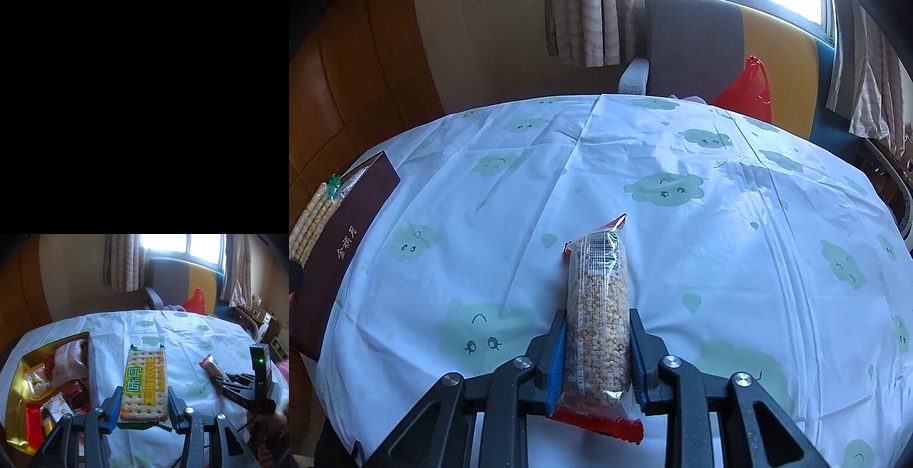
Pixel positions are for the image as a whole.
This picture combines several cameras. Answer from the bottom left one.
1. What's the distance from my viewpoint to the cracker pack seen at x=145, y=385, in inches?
~4.3 in.
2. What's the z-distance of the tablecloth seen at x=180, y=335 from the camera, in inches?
~13.9 in.
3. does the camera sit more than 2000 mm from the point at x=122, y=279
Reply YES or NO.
NO.
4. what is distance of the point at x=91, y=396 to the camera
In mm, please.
~143 mm.
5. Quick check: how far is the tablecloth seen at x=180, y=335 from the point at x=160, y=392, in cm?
~29.4 cm.
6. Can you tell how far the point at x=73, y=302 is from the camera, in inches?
~44.5 in.
